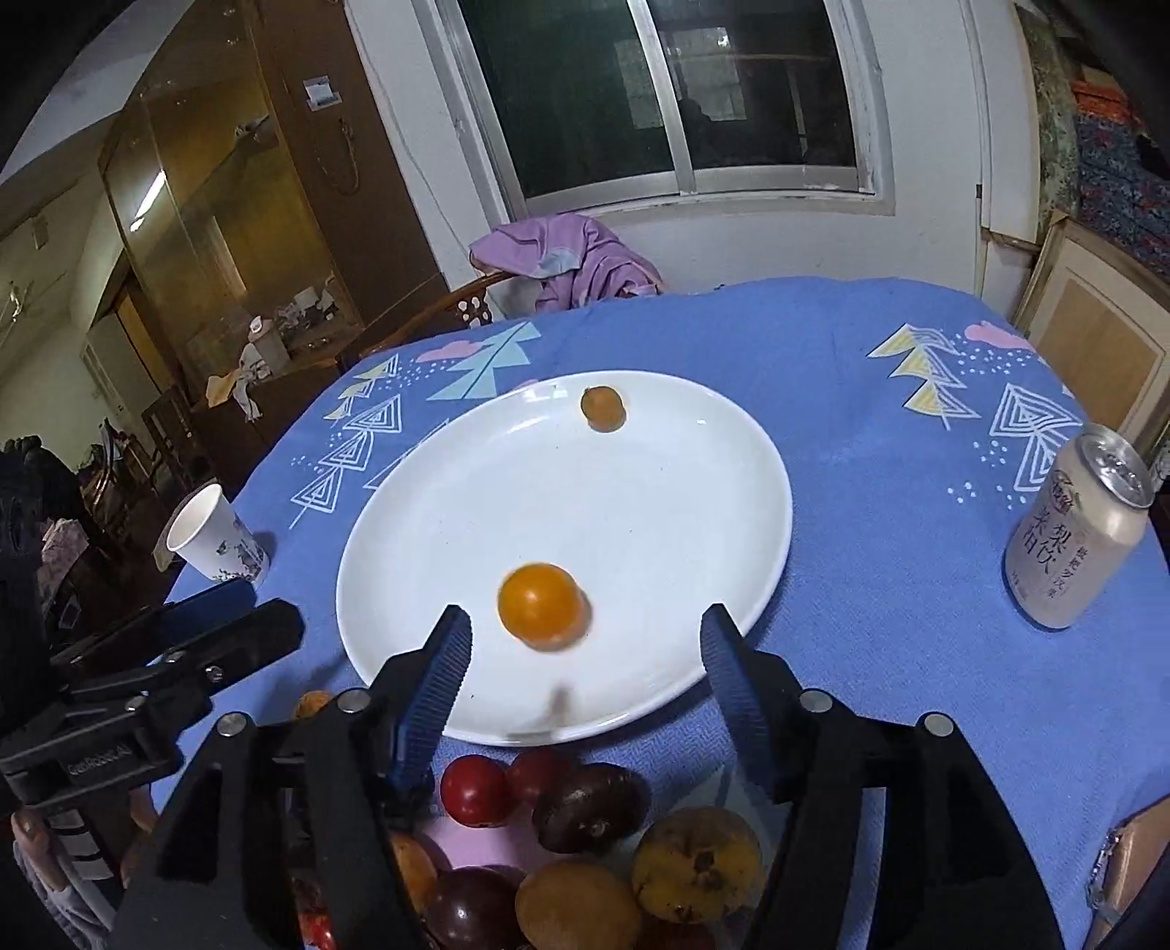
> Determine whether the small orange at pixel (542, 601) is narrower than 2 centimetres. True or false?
false
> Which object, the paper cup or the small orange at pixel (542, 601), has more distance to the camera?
the paper cup
